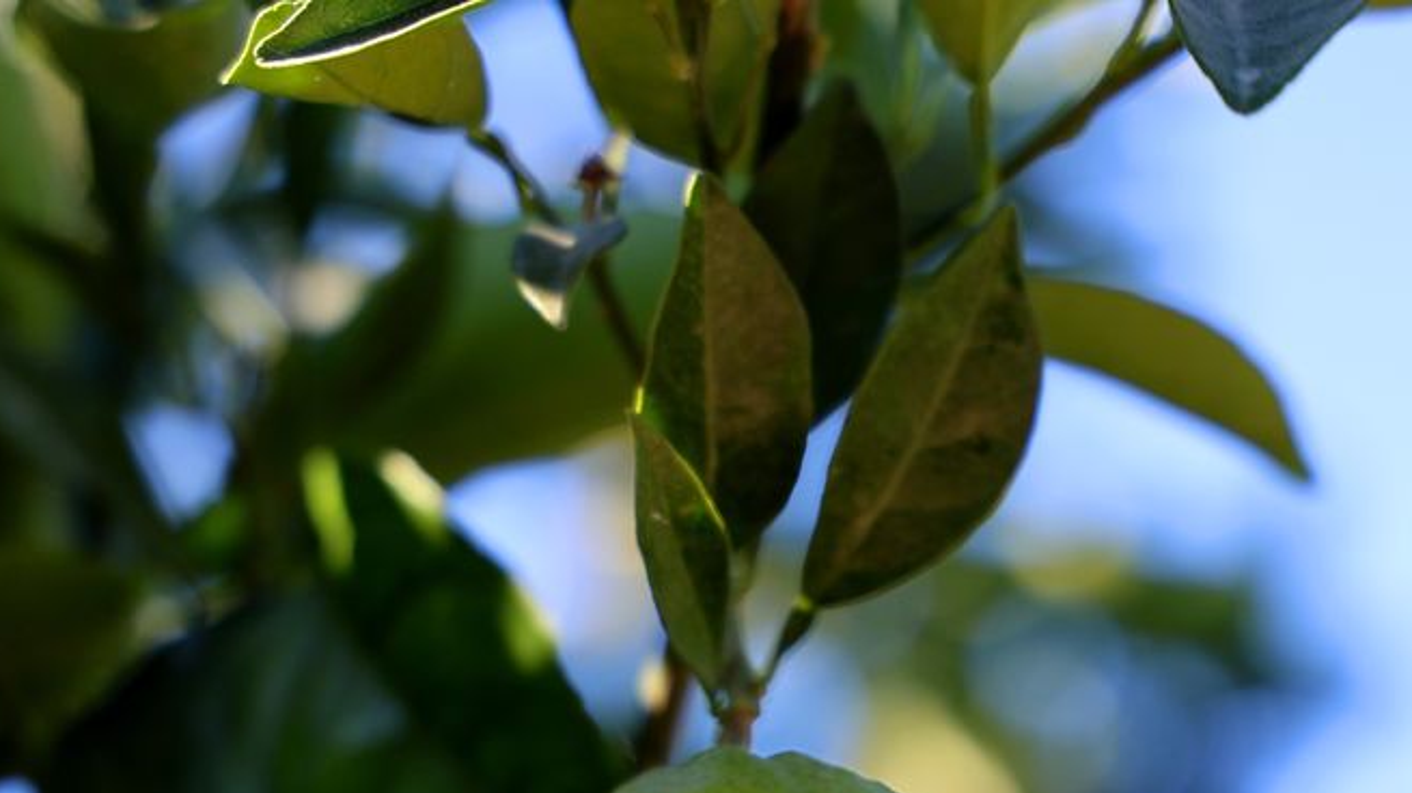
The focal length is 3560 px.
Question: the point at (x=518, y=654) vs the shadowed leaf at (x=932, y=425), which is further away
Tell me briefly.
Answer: The point at (x=518, y=654) is farther.

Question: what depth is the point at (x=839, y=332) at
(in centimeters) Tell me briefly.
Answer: I'd say 44.0 cm.

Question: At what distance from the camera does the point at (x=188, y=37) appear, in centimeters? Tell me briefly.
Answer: Maybe 47.7 cm.

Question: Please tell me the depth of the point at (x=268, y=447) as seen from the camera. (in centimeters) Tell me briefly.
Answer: Roughly 55.7 cm from the viewpoint.

